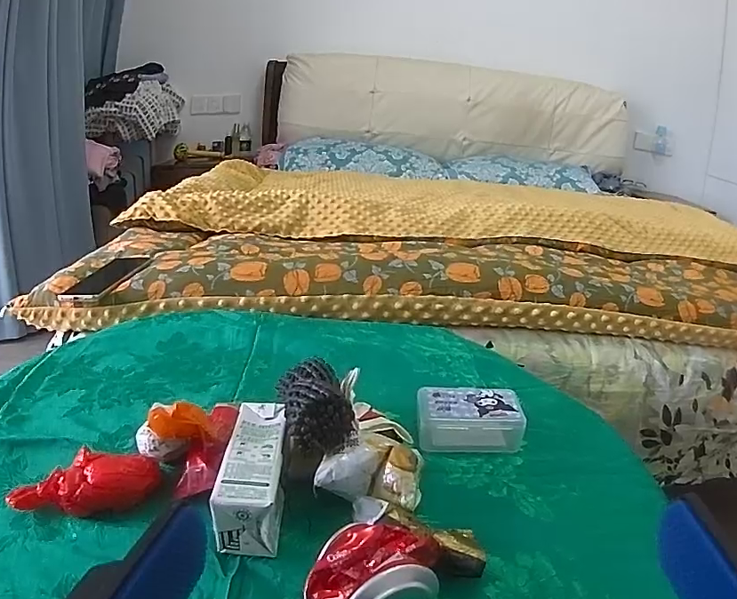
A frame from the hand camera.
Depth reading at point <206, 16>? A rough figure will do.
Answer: Close to 2.4 meters.
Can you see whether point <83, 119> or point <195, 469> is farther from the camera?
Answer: point <83, 119>
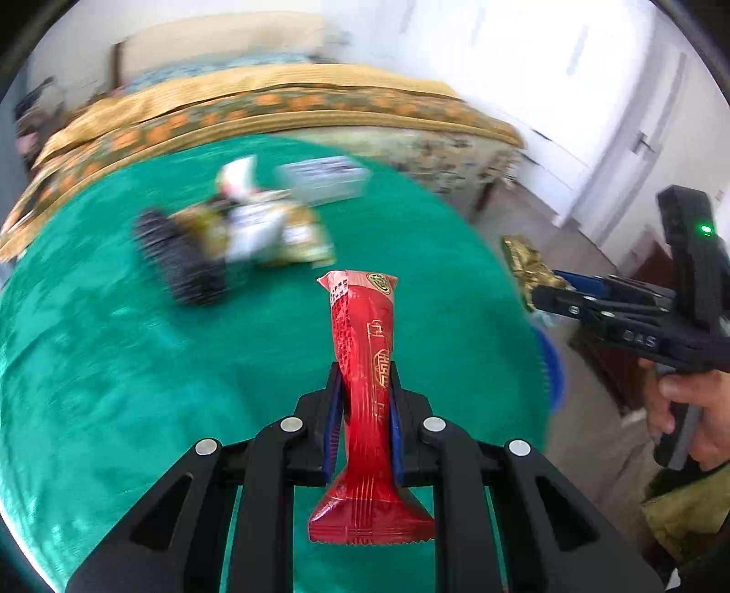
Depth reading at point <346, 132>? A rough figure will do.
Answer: Close to 0.6 meters.
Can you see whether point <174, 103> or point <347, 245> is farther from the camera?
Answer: point <174, 103>
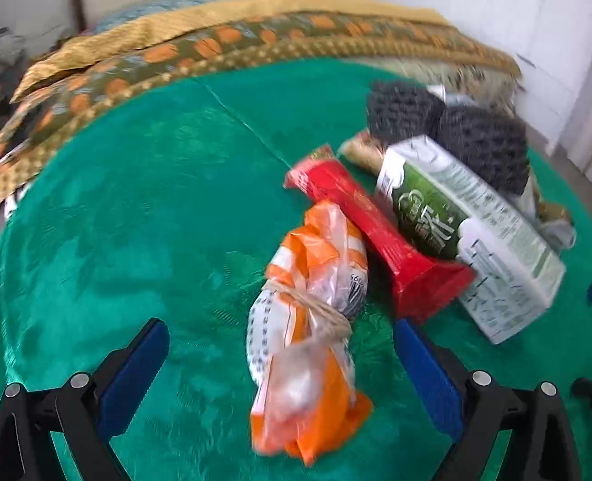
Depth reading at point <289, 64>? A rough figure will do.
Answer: Close to 0.3 meters.
